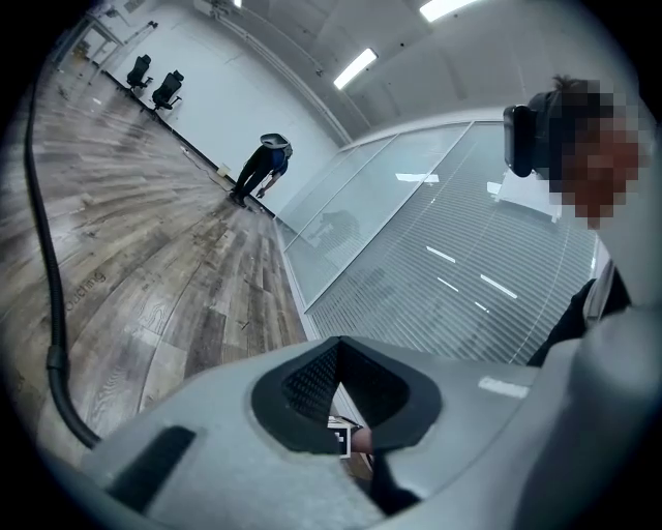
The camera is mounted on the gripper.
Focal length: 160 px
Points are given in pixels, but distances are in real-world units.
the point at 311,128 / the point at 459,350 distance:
471.5 centimeters
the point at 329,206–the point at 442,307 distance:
161.1 centimeters
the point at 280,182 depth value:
349.5 centimeters
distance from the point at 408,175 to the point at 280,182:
331.5 centimeters
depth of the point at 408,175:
115.1 centimeters
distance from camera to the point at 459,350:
44.2 centimeters
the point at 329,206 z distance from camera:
181.5 centimeters
